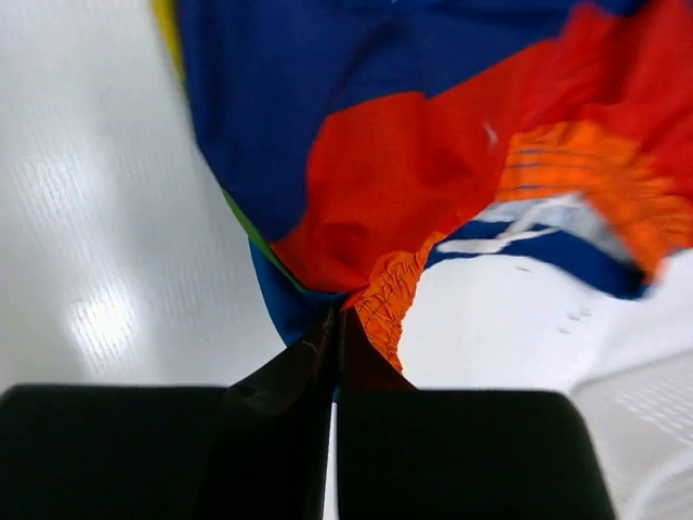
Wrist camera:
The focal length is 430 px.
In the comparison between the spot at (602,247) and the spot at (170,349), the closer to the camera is the spot at (170,349).
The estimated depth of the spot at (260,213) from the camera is 20.2 centimeters.
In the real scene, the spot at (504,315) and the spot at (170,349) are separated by 22.9 centimeters, point to point.
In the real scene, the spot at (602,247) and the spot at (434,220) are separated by 15.7 centimeters, point to point.
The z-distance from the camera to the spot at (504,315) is 31.5 centimeters.
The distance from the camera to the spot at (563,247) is 29.7 centimeters.
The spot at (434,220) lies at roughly 22.7 centimeters from the camera.
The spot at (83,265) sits 21.1 centimeters from the camera.
